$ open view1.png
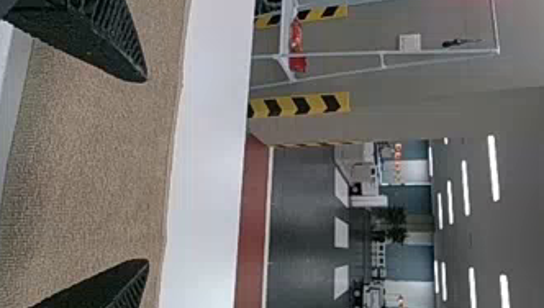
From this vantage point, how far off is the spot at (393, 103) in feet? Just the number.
6.9

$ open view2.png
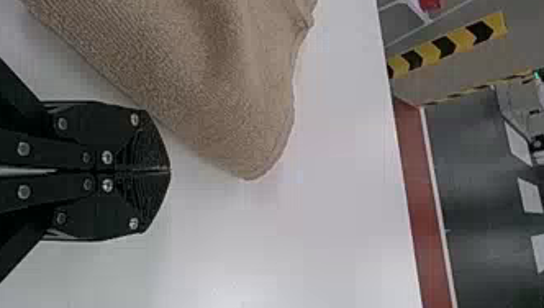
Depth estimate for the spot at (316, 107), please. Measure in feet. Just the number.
1.2

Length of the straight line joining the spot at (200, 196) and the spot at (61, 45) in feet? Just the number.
0.4

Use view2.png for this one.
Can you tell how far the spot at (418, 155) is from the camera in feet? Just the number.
9.2

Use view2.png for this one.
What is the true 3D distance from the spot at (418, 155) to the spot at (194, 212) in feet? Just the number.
9.3

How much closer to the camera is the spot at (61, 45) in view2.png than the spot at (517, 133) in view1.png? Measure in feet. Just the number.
7.3

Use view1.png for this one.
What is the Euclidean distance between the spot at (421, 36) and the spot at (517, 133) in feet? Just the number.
3.5

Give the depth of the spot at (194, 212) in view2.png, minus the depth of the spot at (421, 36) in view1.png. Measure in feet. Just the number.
-6.1

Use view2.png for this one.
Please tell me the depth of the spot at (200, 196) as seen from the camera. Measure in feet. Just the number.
0.8

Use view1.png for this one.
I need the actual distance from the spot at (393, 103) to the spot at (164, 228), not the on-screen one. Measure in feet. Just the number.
6.4

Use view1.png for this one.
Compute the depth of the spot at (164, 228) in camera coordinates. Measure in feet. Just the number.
1.2

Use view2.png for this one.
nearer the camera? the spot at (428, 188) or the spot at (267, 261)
spot at (267, 261)

